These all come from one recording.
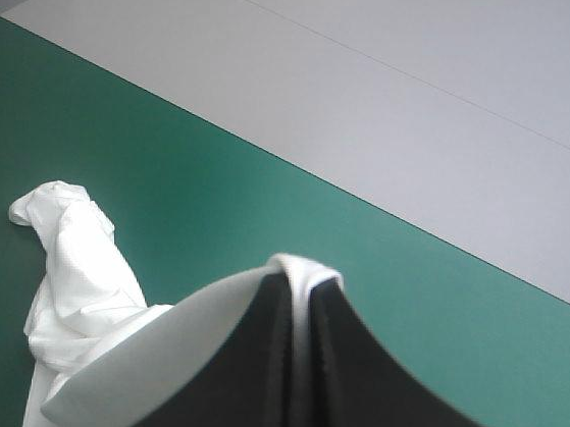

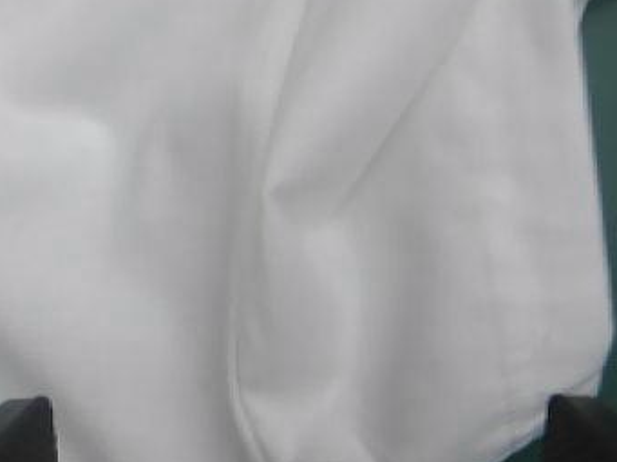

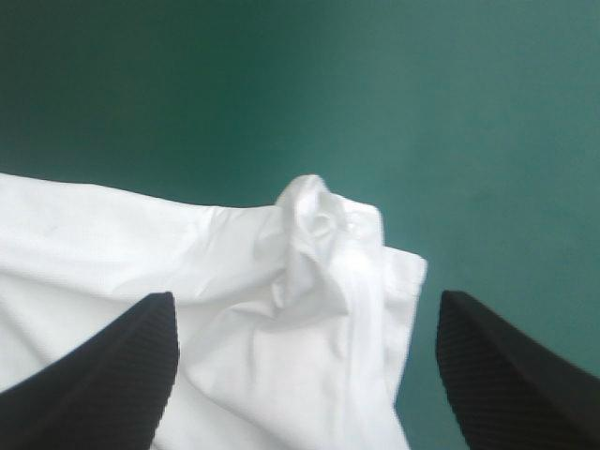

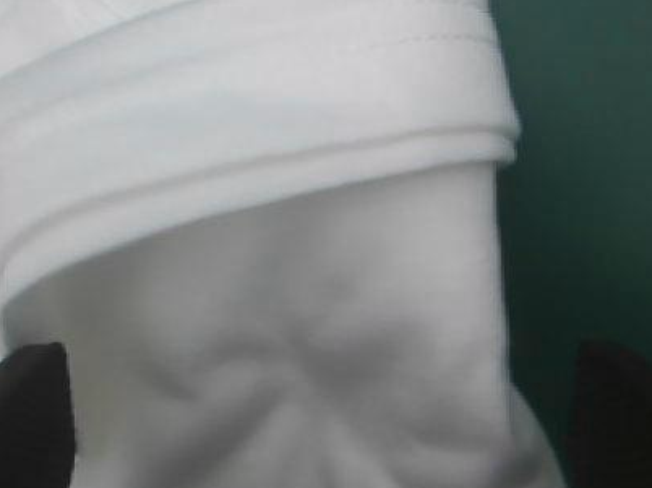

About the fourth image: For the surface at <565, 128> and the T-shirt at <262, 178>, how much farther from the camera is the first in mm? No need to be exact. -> 29
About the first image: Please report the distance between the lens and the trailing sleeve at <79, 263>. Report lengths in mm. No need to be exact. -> 505
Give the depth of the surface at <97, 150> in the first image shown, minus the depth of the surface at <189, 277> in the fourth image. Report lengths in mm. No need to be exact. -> 512
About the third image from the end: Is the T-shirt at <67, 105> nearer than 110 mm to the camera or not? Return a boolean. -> false
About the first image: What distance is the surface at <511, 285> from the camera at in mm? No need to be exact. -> 688
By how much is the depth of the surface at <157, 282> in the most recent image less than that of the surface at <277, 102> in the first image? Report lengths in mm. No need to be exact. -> 1861
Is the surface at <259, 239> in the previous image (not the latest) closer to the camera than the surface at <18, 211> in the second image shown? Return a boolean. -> false
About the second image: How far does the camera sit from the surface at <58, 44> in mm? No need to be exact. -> 225
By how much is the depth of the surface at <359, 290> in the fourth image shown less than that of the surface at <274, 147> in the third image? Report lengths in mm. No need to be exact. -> 187
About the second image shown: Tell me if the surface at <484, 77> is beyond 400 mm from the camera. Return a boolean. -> false
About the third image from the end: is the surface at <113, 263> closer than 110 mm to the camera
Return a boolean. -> false
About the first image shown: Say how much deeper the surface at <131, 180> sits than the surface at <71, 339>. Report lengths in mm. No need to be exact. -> 144
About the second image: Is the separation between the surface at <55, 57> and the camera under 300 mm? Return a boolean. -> true
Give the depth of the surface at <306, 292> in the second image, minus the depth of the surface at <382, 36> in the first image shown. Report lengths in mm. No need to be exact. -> -2294
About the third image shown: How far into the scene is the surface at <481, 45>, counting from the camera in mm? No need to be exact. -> 327
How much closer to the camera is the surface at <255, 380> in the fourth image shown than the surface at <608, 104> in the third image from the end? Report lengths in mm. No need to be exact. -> 52
